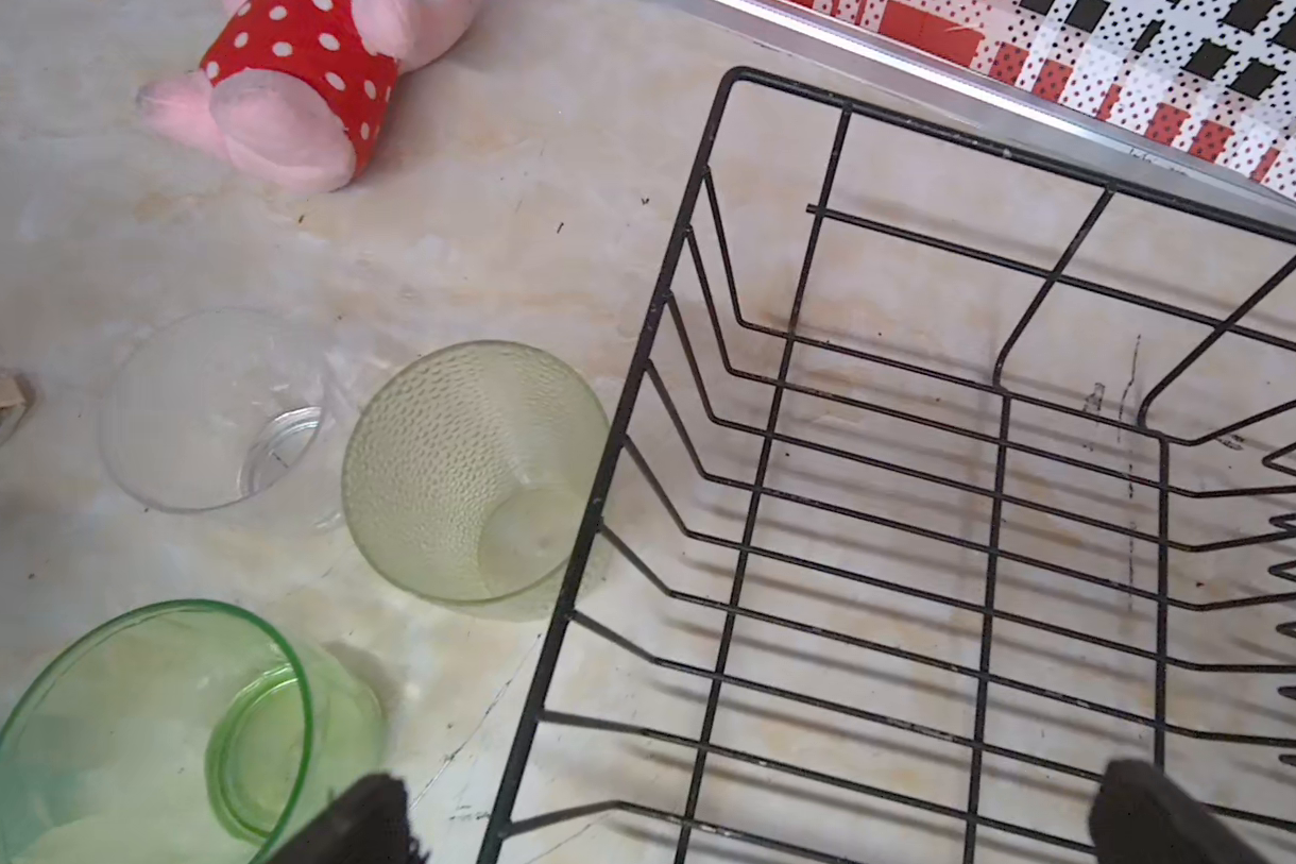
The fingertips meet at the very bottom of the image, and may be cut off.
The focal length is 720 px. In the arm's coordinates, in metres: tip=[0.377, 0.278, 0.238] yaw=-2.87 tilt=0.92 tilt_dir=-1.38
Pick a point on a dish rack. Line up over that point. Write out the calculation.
Dish rack: at (970, 553)
Going straight down, the gripper lands at: (694, 800)
Offset right in the picture ≈ 0.129 m
Offset up in the picture ≈ 0.097 m
Picture right, in the arm's axes = (cos(yaw), sin(yaw)) = (cos(-2.87), sin(-2.87)) = (-0.963, -0.268)
Picture up, in the arm's axes = (-sin(yaw), cos(yaw)) = (0.268, -0.963)
Move = offset right × picture right + offset up × picture up = 0.129 × (-0.963, -0.268) + 0.097 × (0.268, -0.963) = (-0.098, -0.128) m
Goal = tip + move = (0.377, 0.278) + (-0.098, -0.128) = (0.279, 0.150) m
Distance to move = √((-0.098)² + (-0.128)²) = 0.161 m
Already lined up (within 0.02 m)? 0.161 ≥ 0.02, so no
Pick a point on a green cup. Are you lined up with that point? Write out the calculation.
Green cup: at (191, 730)
Going straight down, the gripper lands at: (694, 800)
Offset right in the picture ≈ -0.199 m
Offset up in the picture ≈ 0.025 m
Picture right, in the arm's axes = (cos(yaw), sin(yaw)) = (cos(-2.87), sin(-2.87)) = (-0.963, -0.268)
Picture up, in the arm's axes = (-sin(yaw), cos(yaw)) = (0.268, -0.963)
Move = offset right × picture right + offset up × picture up = -0.199 × (-0.963, -0.268) + 0.025 × (0.268, -0.963) = (0.198, 0.029) m
Goal = tip + move = (0.377, 0.278) + (0.198, 0.029) = (0.575, 0.307) m
Distance to move = √(0.198² + 0.029²) = 0.200 m
Lined up (within 0.02 m)? 0.200 ≥ 0.02, so no
